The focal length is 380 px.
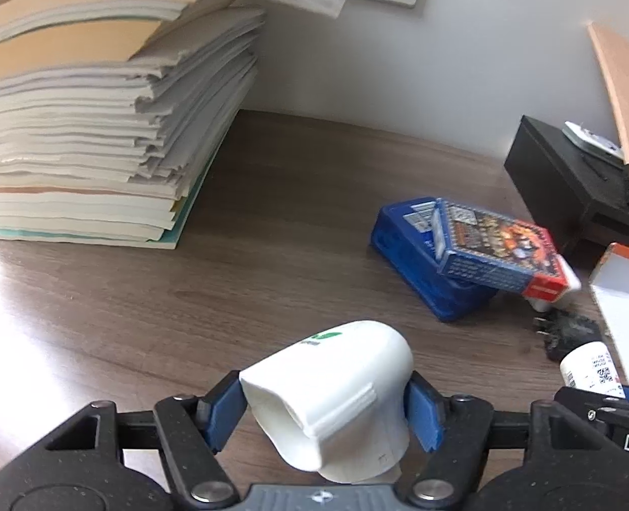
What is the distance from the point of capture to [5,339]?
0.174 metres

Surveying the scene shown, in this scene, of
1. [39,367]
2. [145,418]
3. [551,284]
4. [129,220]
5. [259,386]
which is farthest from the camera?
[129,220]

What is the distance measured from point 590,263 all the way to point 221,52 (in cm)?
37.4

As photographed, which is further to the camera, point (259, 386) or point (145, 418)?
point (259, 386)

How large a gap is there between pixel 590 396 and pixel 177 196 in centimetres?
24.8

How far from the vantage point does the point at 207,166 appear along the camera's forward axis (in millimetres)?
325

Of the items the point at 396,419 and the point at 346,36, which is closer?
the point at 396,419

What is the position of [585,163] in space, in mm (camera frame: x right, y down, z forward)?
(275, -103, 306)

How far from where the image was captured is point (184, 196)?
23.3cm

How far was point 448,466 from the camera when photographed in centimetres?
6.3

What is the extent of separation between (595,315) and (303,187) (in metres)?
0.278

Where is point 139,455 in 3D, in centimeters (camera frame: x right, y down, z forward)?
(-8.3, 9.0, 14.3)

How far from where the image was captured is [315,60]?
1.361ft

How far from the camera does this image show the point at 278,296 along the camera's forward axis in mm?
229

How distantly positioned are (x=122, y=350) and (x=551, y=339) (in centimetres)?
27.0

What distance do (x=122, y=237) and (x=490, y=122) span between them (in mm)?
432

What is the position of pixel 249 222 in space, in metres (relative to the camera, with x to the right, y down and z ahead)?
(-0.049, -0.025, 0.281)

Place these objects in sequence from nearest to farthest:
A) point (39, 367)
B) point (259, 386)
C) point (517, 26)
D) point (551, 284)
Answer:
point (259, 386) → point (39, 367) → point (551, 284) → point (517, 26)

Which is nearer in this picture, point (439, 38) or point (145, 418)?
point (145, 418)

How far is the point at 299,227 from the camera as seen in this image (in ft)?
0.927

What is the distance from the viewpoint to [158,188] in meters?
0.212

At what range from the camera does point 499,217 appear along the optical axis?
23.6 cm

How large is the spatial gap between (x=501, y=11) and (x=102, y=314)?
49.1cm
